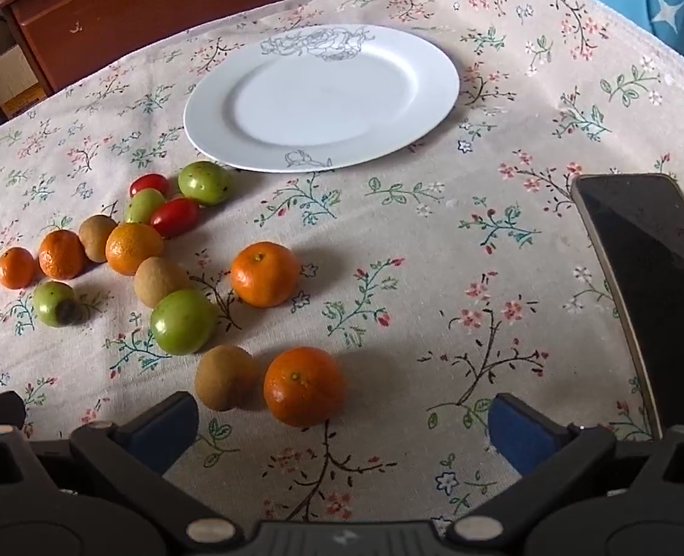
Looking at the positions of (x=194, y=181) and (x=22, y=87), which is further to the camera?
(x=22, y=87)

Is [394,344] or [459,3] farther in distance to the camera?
[459,3]

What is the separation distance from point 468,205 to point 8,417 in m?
0.256

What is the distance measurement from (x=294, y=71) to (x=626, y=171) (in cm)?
26.2

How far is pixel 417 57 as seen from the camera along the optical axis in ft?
1.074

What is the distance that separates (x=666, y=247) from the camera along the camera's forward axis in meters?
0.201

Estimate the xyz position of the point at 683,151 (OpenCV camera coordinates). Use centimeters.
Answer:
(20.8, -7.9, 21.2)

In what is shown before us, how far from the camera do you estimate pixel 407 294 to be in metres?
0.216

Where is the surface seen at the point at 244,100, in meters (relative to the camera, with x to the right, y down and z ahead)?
(-0.075, -0.138, 0.329)

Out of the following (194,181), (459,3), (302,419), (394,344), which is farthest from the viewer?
(459,3)

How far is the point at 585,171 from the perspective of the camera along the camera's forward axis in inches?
9.83

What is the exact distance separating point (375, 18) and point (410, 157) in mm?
219

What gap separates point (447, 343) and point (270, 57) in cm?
29.1

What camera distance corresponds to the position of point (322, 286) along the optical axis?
0.741 ft

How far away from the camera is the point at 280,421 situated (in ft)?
0.615

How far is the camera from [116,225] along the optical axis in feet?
0.840

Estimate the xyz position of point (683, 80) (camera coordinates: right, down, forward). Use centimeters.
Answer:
(19.9, -11.7, 19.1)

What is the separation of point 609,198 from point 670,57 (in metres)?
0.099

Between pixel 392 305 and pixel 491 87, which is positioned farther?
pixel 491 87

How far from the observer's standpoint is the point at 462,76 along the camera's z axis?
12.76 inches

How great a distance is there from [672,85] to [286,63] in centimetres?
29.5

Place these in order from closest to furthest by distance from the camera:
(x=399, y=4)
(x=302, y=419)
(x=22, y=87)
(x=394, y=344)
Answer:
(x=302, y=419), (x=394, y=344), (x=399, y=4), (x=22, y=87)

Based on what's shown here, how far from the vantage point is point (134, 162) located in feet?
1.011
